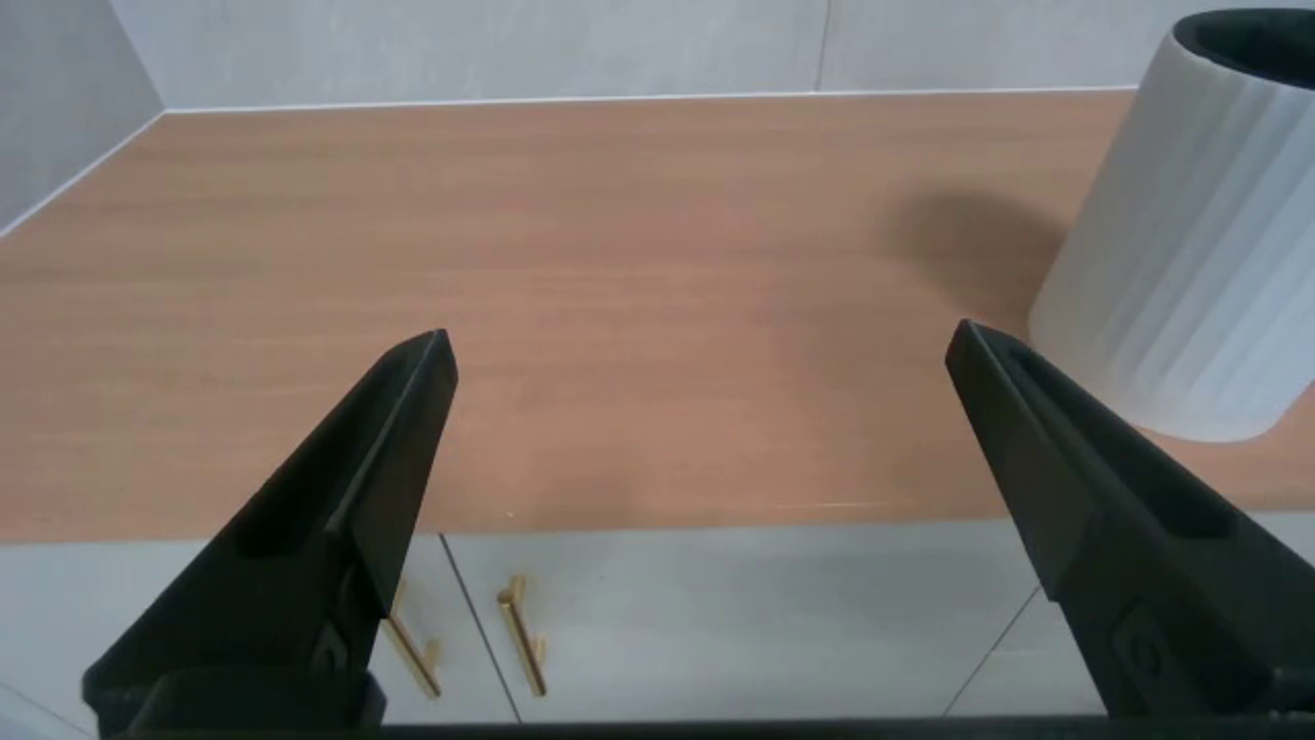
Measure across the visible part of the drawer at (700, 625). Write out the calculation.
Actual size ≈ 37.0 cm
Edges: (486, 631), (1012, 617)
Size in pixels = √((1012 - 486)² + (631 - 617)²) = 526 px
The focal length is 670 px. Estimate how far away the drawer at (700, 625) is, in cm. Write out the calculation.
Depth = focal length × actual size / size in pixels = 670 × 37.0 / 526 = 47.1 cm
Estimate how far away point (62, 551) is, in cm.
35.3
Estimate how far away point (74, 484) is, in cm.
37.4
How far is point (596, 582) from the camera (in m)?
0.401
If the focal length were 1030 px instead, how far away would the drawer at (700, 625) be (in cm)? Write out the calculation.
Depth = focal length × actual size / size in pixels = 1030 × 37.0 / 526 = 72.5 cm
